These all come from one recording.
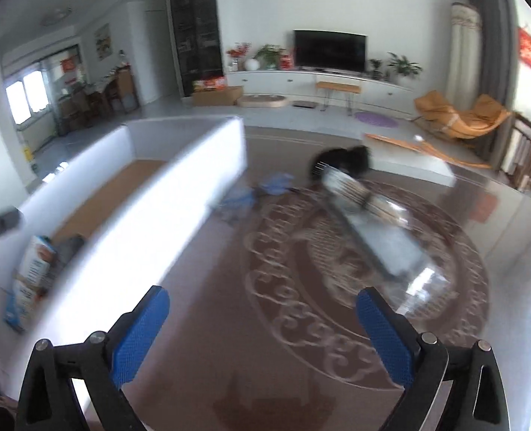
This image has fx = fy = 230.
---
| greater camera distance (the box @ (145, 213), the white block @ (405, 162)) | white block |
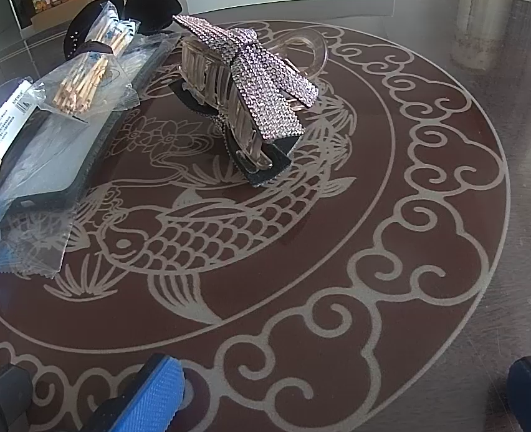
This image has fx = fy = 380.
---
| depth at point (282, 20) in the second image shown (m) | 0.30 |
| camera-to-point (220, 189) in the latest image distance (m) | 0.17 |
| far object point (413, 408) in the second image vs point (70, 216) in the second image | point (70, 216) in the second image |
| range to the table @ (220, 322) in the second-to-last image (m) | 0.20 |
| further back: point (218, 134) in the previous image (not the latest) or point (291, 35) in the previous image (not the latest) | point (291, 35) in the previous image (not the latest) |
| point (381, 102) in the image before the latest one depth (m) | 2.18 |
